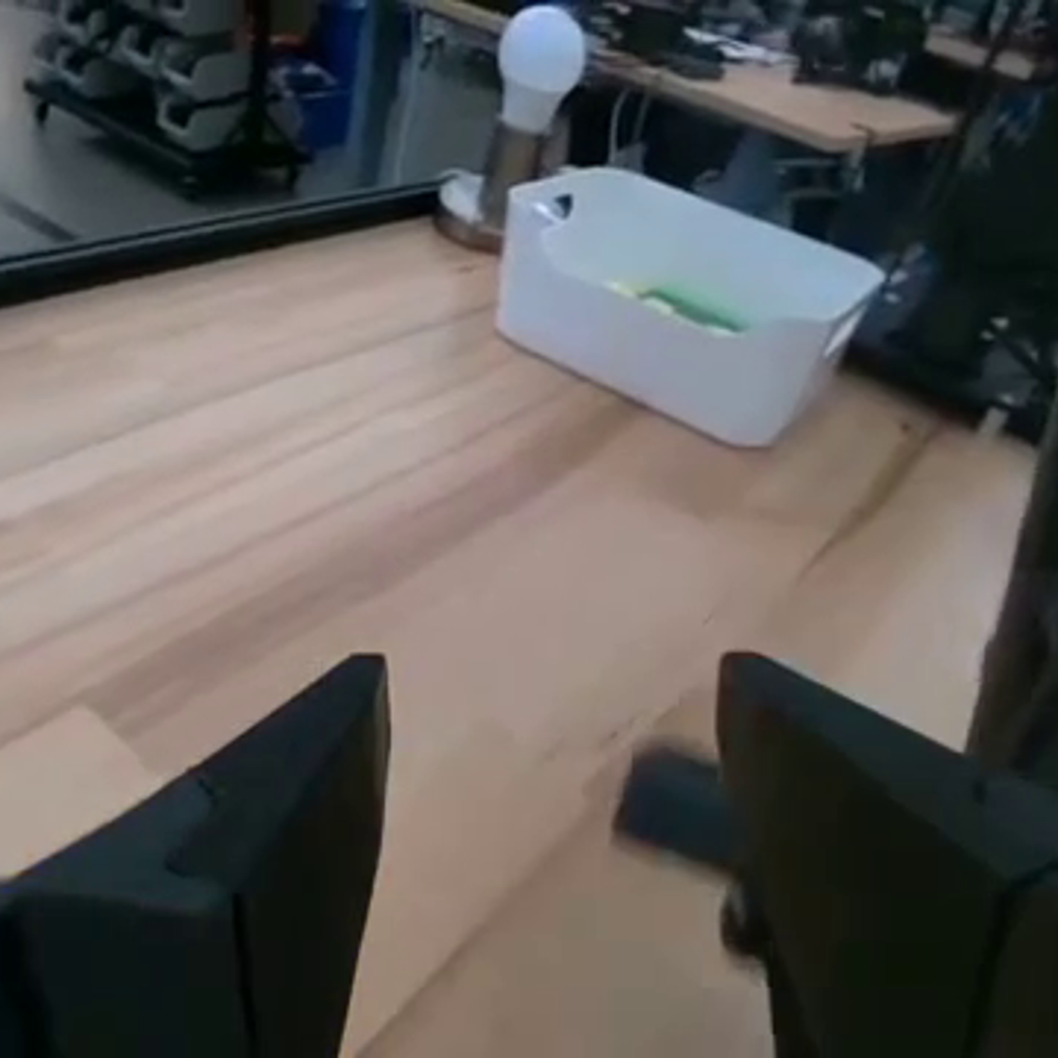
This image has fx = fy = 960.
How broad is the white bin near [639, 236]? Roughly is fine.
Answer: 19 cm.
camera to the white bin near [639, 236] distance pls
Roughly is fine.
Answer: 62 cm.
